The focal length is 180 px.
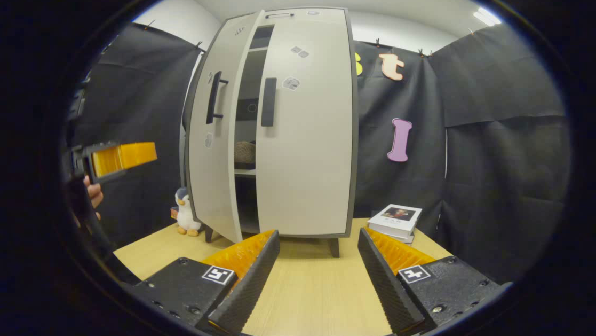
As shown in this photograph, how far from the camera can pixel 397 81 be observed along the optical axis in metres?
0.866

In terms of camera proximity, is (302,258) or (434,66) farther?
(434,66)

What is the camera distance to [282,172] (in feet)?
1.438

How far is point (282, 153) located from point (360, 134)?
0.713 m

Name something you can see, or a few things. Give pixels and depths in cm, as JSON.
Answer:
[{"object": "shoe cabinet", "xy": [309, 128], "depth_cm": 42.4}]

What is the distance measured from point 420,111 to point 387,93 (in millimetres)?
263

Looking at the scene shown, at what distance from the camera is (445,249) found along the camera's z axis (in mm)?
730

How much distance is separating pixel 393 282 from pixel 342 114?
439mm

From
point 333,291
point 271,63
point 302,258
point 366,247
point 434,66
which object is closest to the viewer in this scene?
point 366,247

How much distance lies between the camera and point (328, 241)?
23.32 inches

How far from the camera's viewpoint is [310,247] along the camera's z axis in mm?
553

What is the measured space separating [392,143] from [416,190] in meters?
0.405

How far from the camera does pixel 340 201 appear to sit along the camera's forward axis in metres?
0.456

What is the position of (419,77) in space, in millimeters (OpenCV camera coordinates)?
(837, -727, 808)

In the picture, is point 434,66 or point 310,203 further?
point 434,66

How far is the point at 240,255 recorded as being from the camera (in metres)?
0.104

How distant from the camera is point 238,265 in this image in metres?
0.090

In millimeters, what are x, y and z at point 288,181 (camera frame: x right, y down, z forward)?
(-25, 41, 443)
